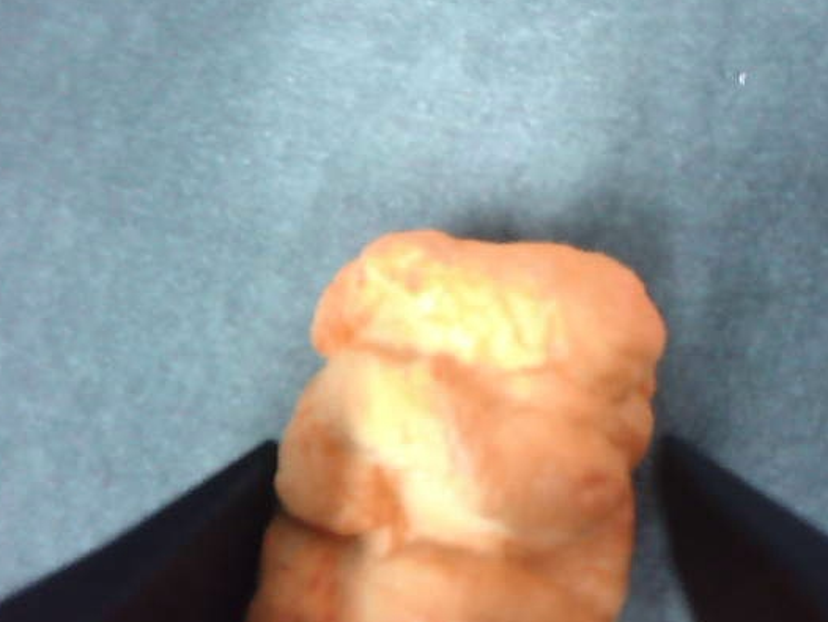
Fingertips: closer than 0.02 metres to the golden-orange bread located at 466,435? No
